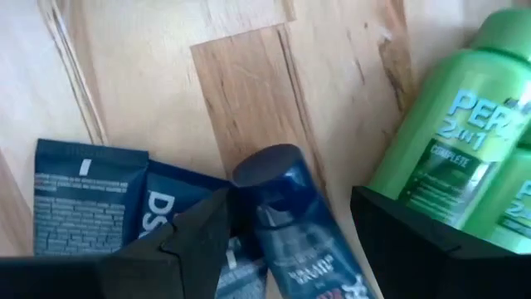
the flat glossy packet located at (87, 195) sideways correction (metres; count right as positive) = -0.083
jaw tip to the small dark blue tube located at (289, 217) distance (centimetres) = 1.4
